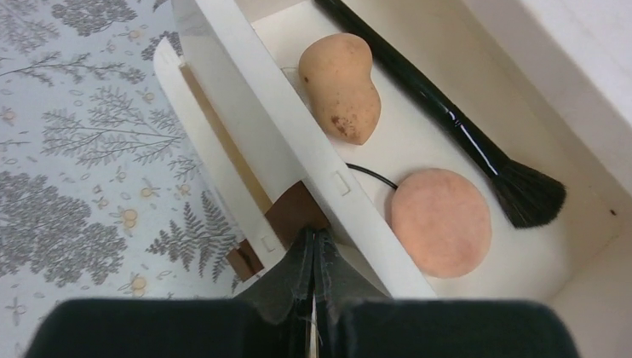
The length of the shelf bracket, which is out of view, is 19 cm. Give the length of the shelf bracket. 19 cm
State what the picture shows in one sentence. A dark gripper is beside an open white container that holds a black brush and two tan, rounded objects, next to a surface with a plant pattern.
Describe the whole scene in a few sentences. An open white drawer or box holds a black brush, a tan lumpy object that looks like a potato or sponge, and a round pinkish-tan pad. Dark gripper fingers reach in from the bottom edge, close to brown patches on the white edges of the container. To the left is a pale surface printed with grey plants and small yellowish flowers.
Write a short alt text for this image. Gripper beside white container with brush
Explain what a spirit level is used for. A spirit level is used to check whether a surface is perfectly horizontal or vertical.
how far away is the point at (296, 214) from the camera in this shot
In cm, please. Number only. 14.3
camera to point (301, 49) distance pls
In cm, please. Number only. 21.9
